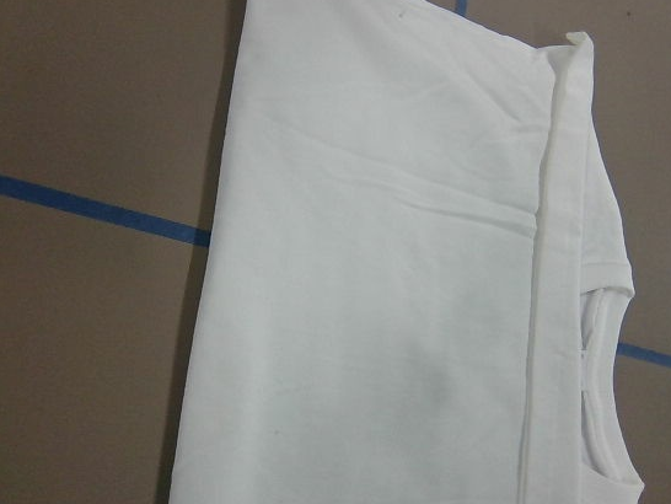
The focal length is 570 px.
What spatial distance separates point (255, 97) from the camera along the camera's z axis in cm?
35.9

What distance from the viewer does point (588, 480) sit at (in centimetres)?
40.7

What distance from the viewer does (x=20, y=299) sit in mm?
288

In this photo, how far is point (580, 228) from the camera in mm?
443

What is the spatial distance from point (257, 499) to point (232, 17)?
0.289m

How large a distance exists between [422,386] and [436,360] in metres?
0.020

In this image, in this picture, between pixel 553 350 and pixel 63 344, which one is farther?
pixel 553 350

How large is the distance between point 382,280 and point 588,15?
33.4 centimetres

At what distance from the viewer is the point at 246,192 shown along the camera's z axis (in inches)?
13.53

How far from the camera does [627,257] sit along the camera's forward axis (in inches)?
18.47

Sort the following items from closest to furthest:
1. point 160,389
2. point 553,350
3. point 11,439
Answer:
1. point 11,439
2. point 160,389
3. point 553,350

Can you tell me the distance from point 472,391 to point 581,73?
0.923ft

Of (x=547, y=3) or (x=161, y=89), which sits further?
(x=547, y=3)

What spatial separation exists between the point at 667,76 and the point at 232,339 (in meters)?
0.485

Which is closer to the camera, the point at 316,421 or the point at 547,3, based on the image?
the point at 316,421

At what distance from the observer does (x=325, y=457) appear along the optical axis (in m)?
0.333

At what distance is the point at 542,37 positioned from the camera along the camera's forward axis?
0.478m

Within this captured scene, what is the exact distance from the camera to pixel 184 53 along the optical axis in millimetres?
346

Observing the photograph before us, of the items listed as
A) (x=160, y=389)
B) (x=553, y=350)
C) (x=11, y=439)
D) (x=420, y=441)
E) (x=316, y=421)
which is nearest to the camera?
(x=11, y=439)

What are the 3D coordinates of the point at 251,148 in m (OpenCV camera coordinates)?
(-0.051, -0.063, 0.351)

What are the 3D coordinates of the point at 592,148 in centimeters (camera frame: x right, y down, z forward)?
(21.7, -8.7, 47.5)

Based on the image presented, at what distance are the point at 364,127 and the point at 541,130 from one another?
0.520 ft

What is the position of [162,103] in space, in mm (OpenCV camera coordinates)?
(-100, -86, 335)
